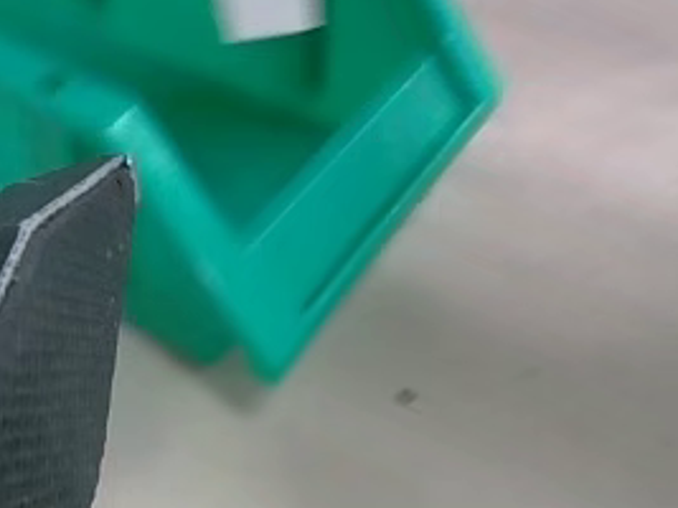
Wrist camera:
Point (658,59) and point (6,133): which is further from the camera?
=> As for point (658,59) and point (6,133), the farther away is point (658,59).
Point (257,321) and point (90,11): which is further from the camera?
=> As for point (257,321) and point (90,11), the farther away is point (90,11).
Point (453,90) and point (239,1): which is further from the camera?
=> As for point (453,90) and point (239,1), the farther away is point (453,90).
